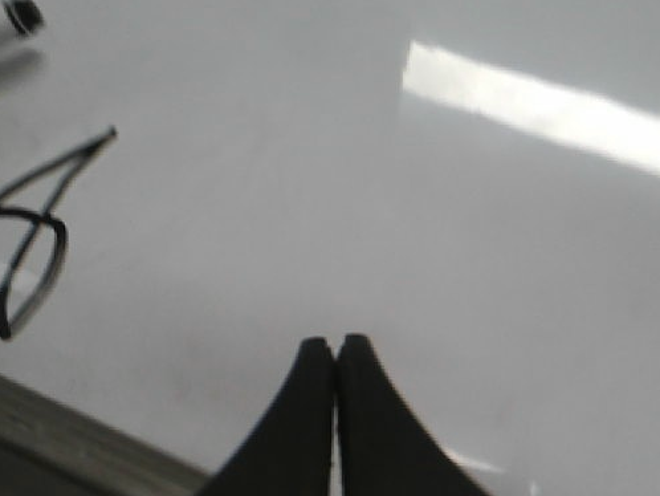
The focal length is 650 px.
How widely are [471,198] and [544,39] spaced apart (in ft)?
0.232

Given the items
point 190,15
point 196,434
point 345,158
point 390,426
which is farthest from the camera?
point 190,15

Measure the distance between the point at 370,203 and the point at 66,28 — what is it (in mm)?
146

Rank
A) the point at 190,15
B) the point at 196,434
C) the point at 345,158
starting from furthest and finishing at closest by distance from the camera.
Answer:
the point at 190,15
the point at 345,158
the point at 196,434

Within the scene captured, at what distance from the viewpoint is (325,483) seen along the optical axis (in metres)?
0.073

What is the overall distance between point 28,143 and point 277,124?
0.097 m

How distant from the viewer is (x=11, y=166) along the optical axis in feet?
0.817

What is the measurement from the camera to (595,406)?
208mm

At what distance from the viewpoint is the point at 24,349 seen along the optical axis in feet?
0.755

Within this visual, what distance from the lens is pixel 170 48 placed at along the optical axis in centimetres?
25.6

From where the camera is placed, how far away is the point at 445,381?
0.214 m

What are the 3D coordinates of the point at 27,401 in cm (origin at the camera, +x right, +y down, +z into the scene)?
(-10.2, 5.1, 22.5)

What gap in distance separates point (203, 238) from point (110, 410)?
65 mm

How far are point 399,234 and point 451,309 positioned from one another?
3.1 centimetres

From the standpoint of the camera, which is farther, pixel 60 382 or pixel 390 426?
pixel 60 382

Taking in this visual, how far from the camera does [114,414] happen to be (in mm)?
222

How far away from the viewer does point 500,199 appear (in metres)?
0.228

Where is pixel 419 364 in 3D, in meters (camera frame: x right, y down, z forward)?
(0.029, 0.038, 0.217)

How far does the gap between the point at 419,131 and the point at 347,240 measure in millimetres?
49

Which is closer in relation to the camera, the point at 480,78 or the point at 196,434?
the point at 196,434

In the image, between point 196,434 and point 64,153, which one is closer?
point 196,434

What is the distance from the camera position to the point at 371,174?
0.771 feet

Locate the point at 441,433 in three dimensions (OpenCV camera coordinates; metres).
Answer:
(0.036, 0.058, 0.211)
